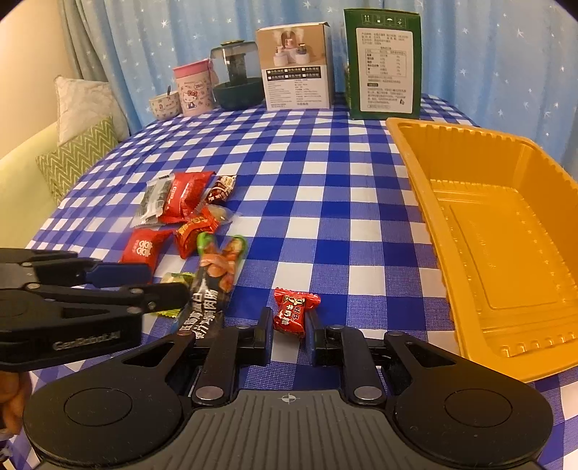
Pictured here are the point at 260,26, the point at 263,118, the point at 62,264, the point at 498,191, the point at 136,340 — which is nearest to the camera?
the point at 136,340

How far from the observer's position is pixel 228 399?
0.055 metres

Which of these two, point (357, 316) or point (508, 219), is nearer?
point (357, 316)

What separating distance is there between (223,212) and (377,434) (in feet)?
0.794

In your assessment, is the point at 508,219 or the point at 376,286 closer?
the point at 376,286

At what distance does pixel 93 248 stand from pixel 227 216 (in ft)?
0.582

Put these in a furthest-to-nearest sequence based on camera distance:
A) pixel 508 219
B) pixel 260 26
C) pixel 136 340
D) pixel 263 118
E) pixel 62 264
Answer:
pixel 260 26, pixel 263 118, pixel 508 219, pixel 62 264, pixel 136 340

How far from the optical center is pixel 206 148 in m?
0.399

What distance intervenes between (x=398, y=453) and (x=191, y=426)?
1.62 inches

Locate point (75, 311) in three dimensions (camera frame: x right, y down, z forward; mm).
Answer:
(-91, 26, 87)

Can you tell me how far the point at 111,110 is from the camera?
3.324ft

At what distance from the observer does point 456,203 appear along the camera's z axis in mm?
243

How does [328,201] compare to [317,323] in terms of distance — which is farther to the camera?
[328,201]

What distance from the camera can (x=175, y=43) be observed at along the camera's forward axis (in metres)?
0.743

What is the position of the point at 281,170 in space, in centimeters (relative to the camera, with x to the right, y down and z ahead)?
(-0.8, -9.8, 32.1)

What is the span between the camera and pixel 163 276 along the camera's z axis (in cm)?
22.2

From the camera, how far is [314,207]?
10.36 inches

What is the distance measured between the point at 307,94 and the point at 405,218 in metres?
0.378

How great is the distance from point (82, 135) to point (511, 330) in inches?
56.55

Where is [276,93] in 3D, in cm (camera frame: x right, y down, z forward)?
(-2.5, -32.4, 49.2)

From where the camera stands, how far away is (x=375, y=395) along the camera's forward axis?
55 mm

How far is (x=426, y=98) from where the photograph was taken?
54.0 cm

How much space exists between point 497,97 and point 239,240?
31.68 inches
